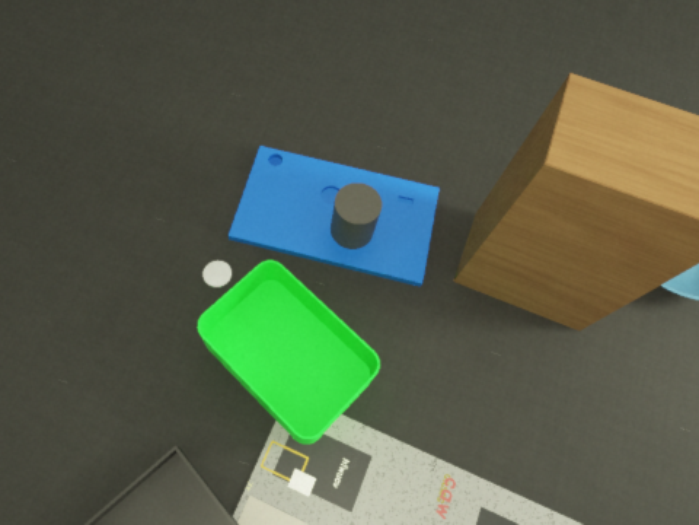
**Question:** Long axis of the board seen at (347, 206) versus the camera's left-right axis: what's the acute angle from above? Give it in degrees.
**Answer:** 12

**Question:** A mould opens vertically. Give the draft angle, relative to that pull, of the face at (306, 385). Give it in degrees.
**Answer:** 90

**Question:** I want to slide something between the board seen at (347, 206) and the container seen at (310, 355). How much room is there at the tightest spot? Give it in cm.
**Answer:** 3

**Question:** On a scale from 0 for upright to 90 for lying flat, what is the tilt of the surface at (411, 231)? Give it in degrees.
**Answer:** 90

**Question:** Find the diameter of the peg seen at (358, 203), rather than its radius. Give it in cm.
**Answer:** 4

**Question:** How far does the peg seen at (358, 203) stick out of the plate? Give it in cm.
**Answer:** 5

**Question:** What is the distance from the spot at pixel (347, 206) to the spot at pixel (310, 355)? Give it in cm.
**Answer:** 13

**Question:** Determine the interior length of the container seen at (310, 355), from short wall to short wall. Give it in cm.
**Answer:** 13

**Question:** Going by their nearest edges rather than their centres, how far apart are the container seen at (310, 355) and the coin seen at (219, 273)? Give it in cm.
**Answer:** 2

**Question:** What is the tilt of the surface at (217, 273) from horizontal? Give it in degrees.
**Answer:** 0

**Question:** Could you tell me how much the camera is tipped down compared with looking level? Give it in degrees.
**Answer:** 65

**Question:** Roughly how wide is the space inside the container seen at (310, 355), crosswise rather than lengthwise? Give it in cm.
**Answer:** 8

